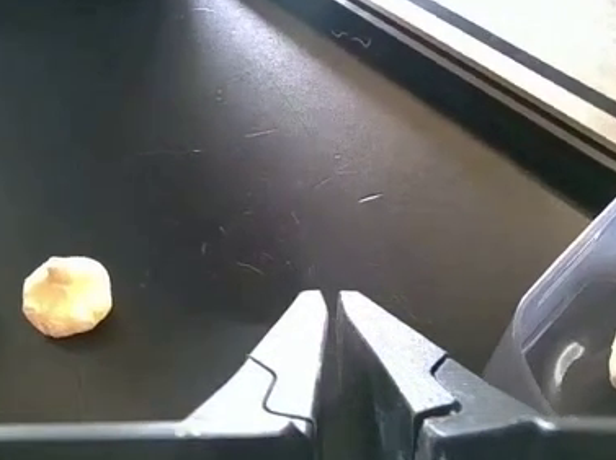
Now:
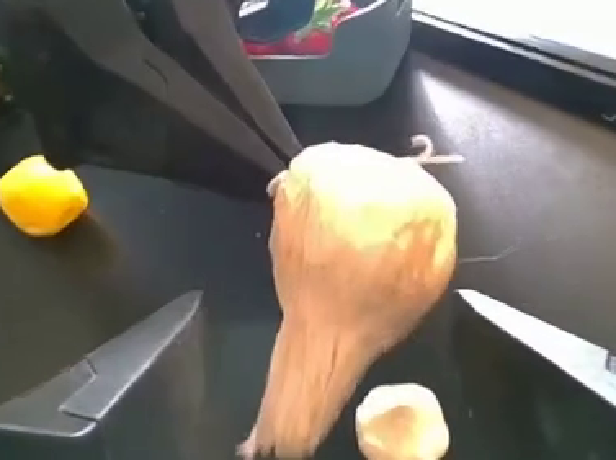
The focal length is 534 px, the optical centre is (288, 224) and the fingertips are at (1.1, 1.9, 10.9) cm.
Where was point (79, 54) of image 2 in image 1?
out of view
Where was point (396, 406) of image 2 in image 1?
[48, 270]
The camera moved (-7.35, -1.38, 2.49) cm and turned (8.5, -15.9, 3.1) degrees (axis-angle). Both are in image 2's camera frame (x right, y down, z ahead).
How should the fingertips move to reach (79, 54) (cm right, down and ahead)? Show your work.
Match in image 1: out of view, so can't triangulate
Depth by eye: about 13.4 cm
Right of the camera = (x - centre x) * depth / focal length = (79 - 288) * 13.4 / 534 = -5.2 cm
Down from the camera = (y - centre y) * depth / focal length = (54 - 224) * 13.4 / 534 = -4.3 cm
Offset = (right, down, depth) - fingertips = (-5.2, -4.3, 13.4) - (1.1, 1.9, 10.9) = (-6.3, -6.2, 2.5) cm
Between the fingers? no
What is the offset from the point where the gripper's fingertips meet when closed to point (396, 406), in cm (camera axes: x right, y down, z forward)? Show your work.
Match in image 1: (48, 270)
Lens distortion: small
With the camera's turn undone = (48, 270) rotated by (-8.5, 15.9, -3.1) degrees = (211, 353)
Parallax in x = 211 - 396 = -185 px
Pixels from centre = 211 - 288 = -77 px
Depth = (focal length * move right - pixels from centre * move ahead) / parallax = (534 * (-7.35) - (-77) * 2.49) / (-185) = (-3924.9 - (-191.73)) / (-185) = -3733.17 / (-185) = 20.2 cm
Right of the camera = (x - centre x) * depth / focal length = (396 - 288) * 20.2 / 534 = 4.1 cm
Down from the camera = (y - centre y) * depth / focal length = (406 - 224) * 20.2 / 534 = 6.9 cm
Offset = (right, down, depth) - fingertips = (4.1, 6.9, 20.2) - (1.1, 1.9, 10.9) = (3.0, 5.0, 9.3) cm
Between the fingers? no
